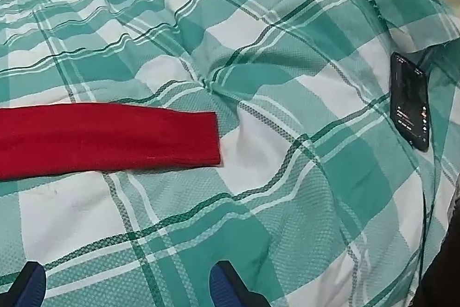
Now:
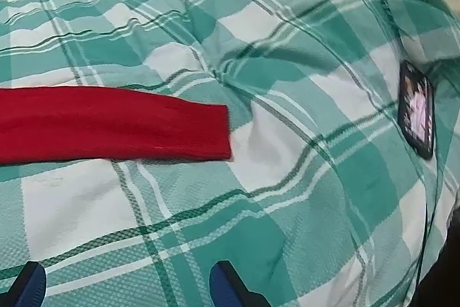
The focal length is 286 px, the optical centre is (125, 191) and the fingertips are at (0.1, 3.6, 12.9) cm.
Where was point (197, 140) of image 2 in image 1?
[186, 148]
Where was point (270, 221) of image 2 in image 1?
[255, 222]
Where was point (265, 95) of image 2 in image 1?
[251, 100]
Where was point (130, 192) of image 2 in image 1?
[120, 201]
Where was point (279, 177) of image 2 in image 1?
[267, 179]
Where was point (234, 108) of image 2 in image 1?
[222, 115]
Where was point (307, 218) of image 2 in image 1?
[293, 216]
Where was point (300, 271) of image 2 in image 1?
[287, 269]
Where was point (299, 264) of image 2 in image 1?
[287, 262]
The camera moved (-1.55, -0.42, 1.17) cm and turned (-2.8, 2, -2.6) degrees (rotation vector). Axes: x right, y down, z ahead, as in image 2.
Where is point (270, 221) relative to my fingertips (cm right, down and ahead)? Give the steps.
In image 1: (255, 222)
Lens distortion: too large to triangulate
Depth by eye: about 18.5 cm
Right of the camera: about 10.3 cm
Down from the camera: about 2.2 cm
Offset = (right, down, depth) - fingertips = (10.3, 2.2, 18.5) - (0.1, 3.6, 12.9) = (10.2, -1.4, 5.6) cm
Between the fingers? no
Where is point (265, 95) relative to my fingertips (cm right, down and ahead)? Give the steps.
In image 1: (251, 100)
Lens distortion: too large to triangulate
Depth by eye: about 23.5 cm
Right of the camera: about 13.2 cm
Down from the camera: about -9.0 cm
Offset = (right, down, depth) - fingertips = (13.2, -9.0, 23.5) - (0.1, 3.6, 12.9) = (13.1, -12.6, 10.6) cm
Between the fingers? no
